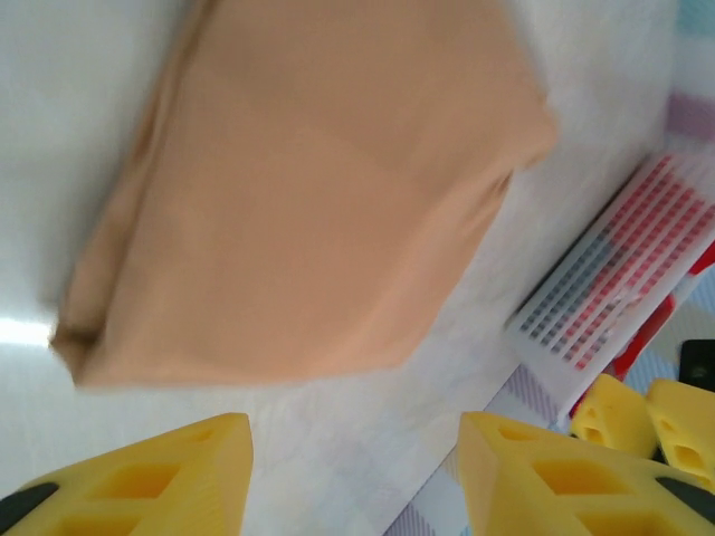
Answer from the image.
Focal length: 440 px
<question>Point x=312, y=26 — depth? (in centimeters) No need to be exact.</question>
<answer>16 centimeters</answer>
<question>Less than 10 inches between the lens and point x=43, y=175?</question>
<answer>yes</answer>
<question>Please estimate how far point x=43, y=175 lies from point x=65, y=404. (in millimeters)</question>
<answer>100 millimeters</answer>
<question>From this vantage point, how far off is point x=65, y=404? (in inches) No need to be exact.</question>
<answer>7 inches</answer>
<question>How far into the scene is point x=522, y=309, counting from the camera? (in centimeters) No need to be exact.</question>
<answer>51 centimeters</answer>
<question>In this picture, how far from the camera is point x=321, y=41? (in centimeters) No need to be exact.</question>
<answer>16 centimeters</answer>
